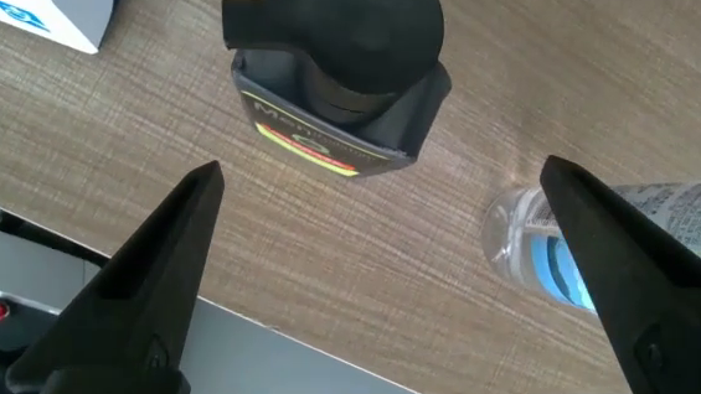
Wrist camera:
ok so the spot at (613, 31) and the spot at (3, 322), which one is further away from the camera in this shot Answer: spot at (3, 322)
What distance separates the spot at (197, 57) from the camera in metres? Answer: 0.185
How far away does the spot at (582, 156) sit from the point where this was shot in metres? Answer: 0.219
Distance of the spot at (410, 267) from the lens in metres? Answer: 0.202
